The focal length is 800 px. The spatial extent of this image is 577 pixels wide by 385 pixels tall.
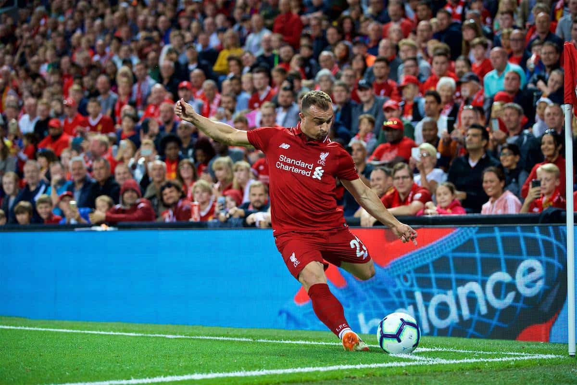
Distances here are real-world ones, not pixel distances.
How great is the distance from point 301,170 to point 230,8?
13969 millimetres

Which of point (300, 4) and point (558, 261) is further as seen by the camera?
point (300, 4)

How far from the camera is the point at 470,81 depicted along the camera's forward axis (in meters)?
13.0

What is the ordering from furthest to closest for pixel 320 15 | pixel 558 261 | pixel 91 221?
pixel 320 15 > pixel 91 221 > pixel 558 261

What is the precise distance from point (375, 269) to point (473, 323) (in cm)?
149

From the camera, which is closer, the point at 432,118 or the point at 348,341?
the point at 348,341

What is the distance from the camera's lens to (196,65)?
19016mm

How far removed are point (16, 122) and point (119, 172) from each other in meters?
7.55

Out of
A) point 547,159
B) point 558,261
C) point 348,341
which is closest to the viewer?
point 348,341

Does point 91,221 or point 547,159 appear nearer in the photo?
point 547,159

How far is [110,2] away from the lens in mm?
24484

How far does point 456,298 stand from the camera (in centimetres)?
912

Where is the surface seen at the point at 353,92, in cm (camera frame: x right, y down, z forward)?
(121, -186, 1503)

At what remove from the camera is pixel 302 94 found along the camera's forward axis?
43.9 ft

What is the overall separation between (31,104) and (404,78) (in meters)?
10.6

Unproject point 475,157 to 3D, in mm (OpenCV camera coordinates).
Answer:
(2572, -479, 11055)

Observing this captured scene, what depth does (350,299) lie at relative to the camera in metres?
10.1

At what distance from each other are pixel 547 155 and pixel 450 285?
2.23 meters

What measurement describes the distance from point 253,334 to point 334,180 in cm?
260

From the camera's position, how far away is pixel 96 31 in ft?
75.4

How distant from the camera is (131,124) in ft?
57.0

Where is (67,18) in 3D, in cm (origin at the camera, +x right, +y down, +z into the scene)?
(-683, -536, 2481)

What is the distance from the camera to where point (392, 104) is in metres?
12.9
